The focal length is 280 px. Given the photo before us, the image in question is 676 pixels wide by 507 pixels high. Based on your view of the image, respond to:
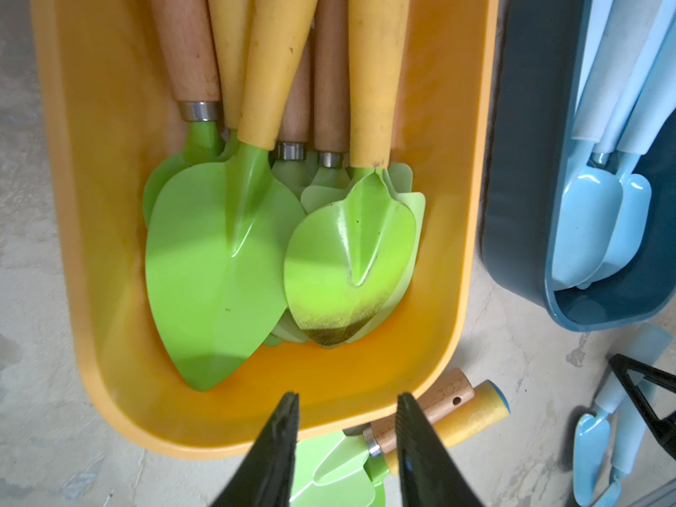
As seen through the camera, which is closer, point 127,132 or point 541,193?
point 127,132

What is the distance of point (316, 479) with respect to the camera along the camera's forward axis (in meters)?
0.207

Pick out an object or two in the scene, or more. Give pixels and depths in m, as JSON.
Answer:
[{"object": "yellow storage box", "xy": [437, 352], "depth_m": 0.149}]

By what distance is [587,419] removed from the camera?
30.5 cm

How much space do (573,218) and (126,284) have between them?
0.868 ft

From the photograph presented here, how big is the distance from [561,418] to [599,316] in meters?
0.172

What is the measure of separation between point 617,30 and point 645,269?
0.182 meters

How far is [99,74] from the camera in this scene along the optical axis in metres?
0.105

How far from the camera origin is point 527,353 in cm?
25.9

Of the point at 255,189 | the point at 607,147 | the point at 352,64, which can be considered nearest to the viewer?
the point at 352,64

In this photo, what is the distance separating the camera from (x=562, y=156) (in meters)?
0.147

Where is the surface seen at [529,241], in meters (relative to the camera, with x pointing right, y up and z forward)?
(0.120, 0.007, 0.170)

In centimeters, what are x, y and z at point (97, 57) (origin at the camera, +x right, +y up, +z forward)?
(-8.4, 6.5, 10.4)

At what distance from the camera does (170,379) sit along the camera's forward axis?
0.138 meters

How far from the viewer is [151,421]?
11.6cm

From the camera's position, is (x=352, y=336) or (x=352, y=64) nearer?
(x=352, y=64)

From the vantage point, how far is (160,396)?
0.126 metres

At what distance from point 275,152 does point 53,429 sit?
0.185m
